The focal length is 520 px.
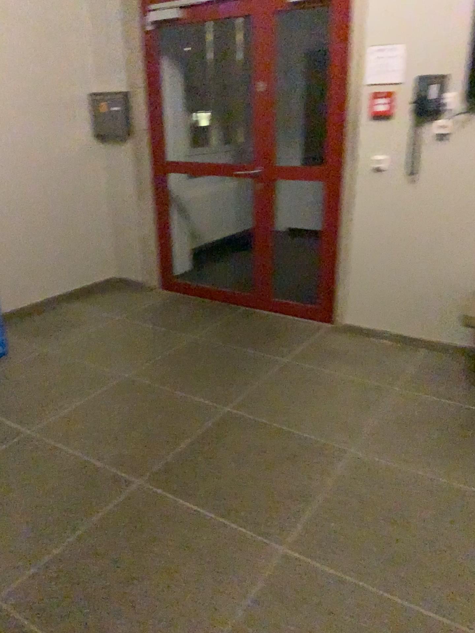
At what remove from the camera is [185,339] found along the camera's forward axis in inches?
142

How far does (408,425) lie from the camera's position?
8.43 feet

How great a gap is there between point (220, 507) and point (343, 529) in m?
0.48

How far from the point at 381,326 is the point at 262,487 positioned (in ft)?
5.83

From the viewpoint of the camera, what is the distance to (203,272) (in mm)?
4898

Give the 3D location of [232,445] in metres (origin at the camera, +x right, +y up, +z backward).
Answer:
(-0.02, -0.63, -2.45)

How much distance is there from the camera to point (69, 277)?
441 cm

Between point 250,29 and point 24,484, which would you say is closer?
point 24,484

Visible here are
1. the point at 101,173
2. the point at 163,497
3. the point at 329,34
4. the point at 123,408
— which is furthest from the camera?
the point at 101,173

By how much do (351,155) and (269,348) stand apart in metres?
1.35

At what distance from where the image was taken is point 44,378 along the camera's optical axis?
122 inches

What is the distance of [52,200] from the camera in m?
4.17

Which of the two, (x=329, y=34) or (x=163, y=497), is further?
(x=329, y=34)

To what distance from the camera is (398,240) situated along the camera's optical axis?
3.34m

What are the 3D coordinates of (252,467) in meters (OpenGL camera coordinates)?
(0.07, -0.69, -2.30)

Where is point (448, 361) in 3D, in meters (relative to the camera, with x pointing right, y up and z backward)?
(1.28, -0.31, -3.18)

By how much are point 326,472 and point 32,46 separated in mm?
3545

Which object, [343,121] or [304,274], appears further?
[304,274]

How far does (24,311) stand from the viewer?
411cm

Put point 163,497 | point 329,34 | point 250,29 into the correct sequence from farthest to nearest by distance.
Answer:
1. point 250,29
2. point 329,34
3. point 163,497

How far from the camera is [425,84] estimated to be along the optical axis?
116 inches

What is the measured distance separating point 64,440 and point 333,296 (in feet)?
6.82

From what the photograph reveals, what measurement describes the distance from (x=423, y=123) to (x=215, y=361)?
1866 mm
